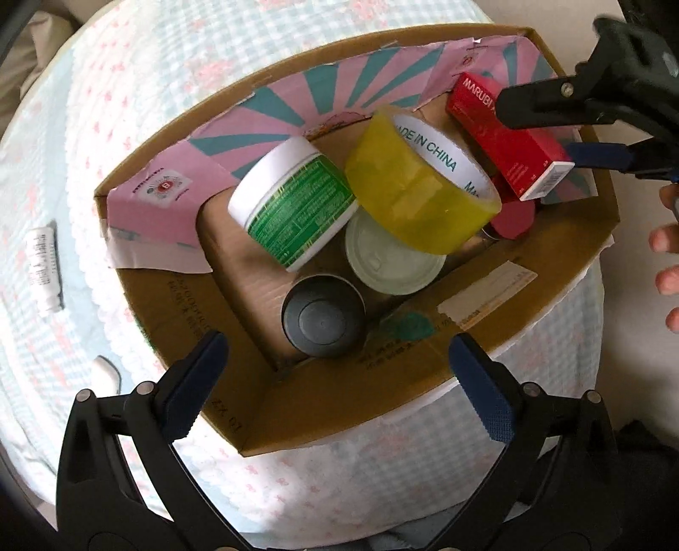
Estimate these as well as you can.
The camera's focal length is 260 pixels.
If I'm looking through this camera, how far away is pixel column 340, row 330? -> about 14.6 centimeters
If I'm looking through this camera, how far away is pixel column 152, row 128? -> about 16.8 centimeters
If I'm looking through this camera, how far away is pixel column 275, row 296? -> about 18.1 centimeters
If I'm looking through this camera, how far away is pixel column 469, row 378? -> about 8.4 centimeters
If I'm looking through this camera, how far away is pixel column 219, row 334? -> about 9.9 centimeters
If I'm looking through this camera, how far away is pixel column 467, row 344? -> about 9.1 centimeters
